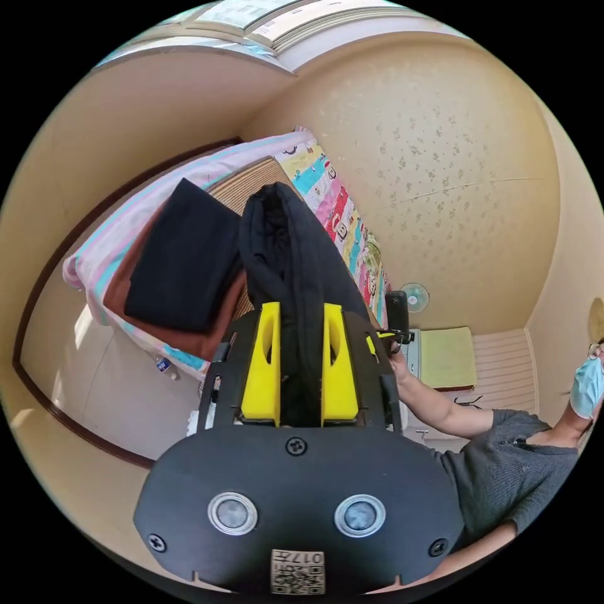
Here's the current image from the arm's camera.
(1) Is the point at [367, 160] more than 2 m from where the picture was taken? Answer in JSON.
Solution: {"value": false}
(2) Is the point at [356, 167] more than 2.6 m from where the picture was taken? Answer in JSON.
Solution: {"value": false}
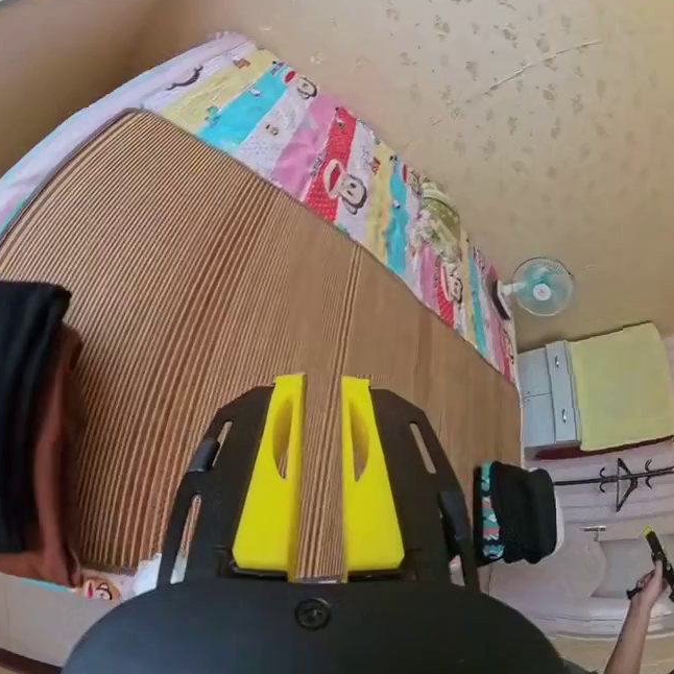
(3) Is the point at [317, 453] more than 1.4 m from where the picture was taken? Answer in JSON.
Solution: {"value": false}
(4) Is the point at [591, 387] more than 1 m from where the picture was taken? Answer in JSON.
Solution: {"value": true}
